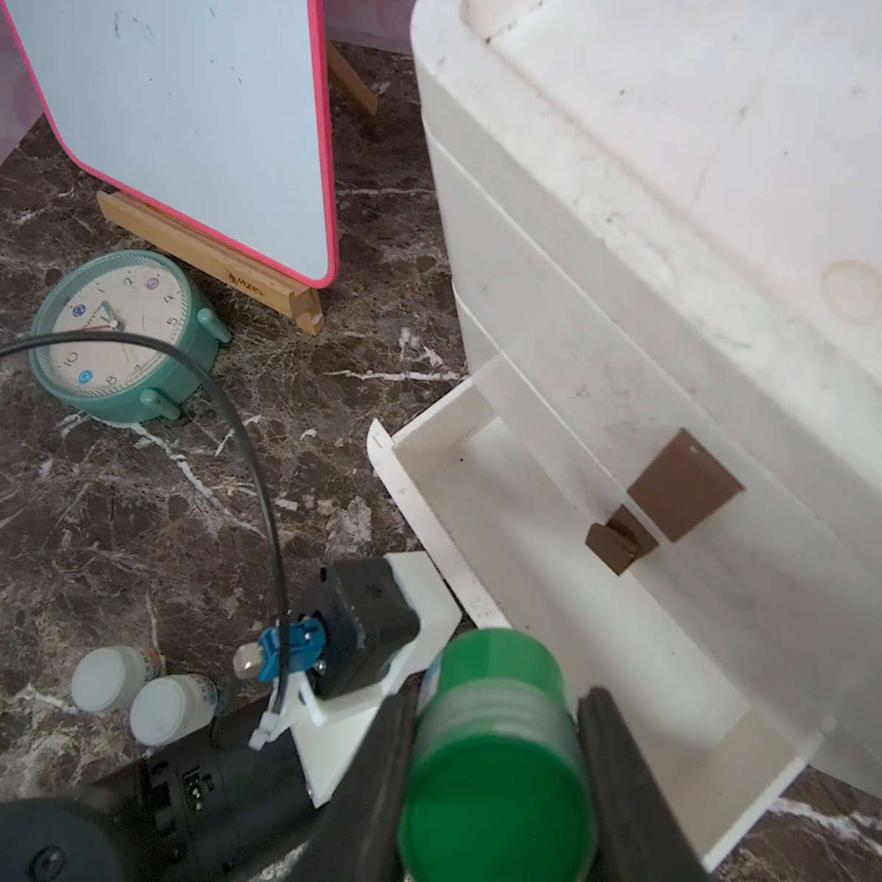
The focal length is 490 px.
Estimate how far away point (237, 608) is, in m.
0.332
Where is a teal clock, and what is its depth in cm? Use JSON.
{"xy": [128, 292], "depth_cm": 38.3}
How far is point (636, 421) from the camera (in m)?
0.145
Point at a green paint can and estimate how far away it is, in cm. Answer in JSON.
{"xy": [496, 819], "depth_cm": 7.2}
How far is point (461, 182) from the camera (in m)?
0.151
